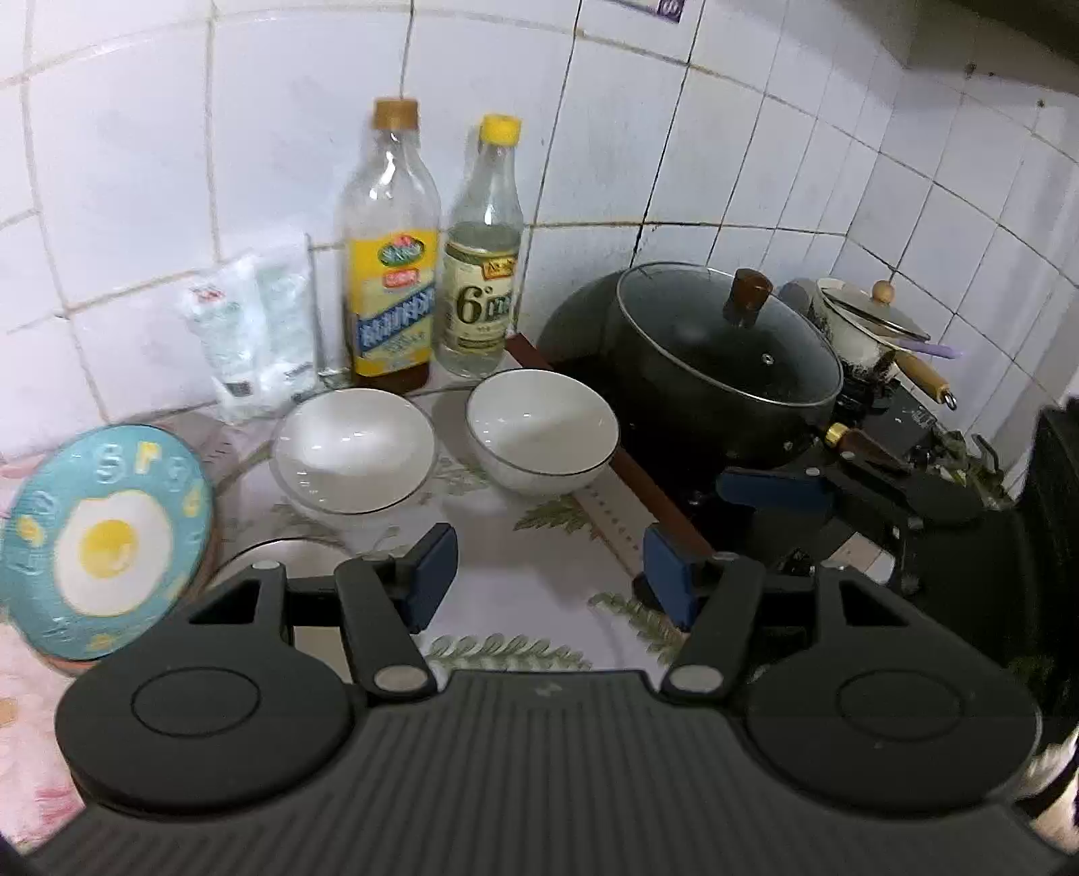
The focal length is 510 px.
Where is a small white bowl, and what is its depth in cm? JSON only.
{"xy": [545, 433], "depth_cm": 43.7}
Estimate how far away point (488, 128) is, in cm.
35.6
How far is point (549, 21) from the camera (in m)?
0.337
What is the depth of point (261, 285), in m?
0.347
